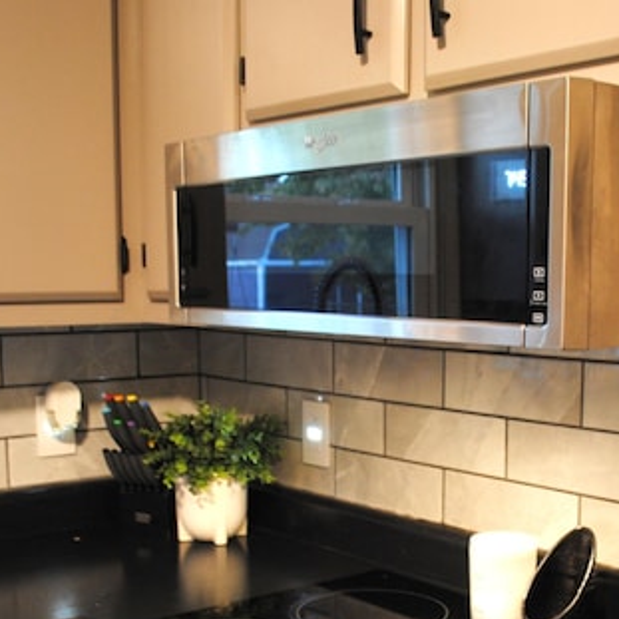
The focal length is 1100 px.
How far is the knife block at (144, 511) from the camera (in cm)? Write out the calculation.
Edge pixels: (145, 484), (145, 547)
Actual size ~ 13.1 cm
Size in pixels = 547 - 484 = 63 px
Distance = focal length * actual size / size in pixels = 1100 * 13.1 / 63 = 228.7 cm
